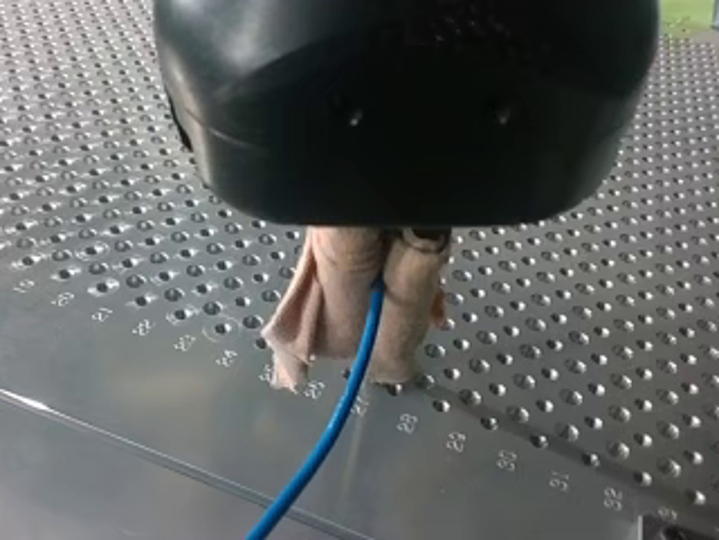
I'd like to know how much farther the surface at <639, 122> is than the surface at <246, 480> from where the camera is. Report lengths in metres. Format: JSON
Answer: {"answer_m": 0.291}
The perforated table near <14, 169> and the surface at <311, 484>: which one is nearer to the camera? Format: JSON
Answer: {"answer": "surface at <311, 484>"}
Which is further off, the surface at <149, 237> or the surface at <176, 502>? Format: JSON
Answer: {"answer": "surface at <149, 237>"}
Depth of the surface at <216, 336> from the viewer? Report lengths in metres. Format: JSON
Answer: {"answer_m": 0.292}
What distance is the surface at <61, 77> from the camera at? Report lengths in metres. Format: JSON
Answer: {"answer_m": 0.467}
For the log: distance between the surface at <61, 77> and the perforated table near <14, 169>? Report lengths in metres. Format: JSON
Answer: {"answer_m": 0.122}
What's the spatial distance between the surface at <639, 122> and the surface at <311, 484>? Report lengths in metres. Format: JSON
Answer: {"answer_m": 0.412}
